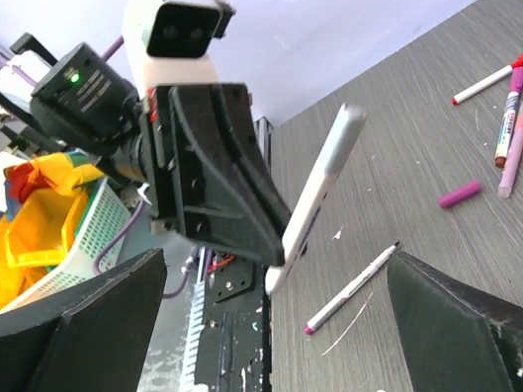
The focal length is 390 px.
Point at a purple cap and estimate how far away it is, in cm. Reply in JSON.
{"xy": [461, 194], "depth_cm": 38.0}
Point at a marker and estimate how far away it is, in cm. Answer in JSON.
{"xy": [317, 193], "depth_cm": 18.5}
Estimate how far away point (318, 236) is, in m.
0.484
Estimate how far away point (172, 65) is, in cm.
24.8
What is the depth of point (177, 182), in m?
0.249
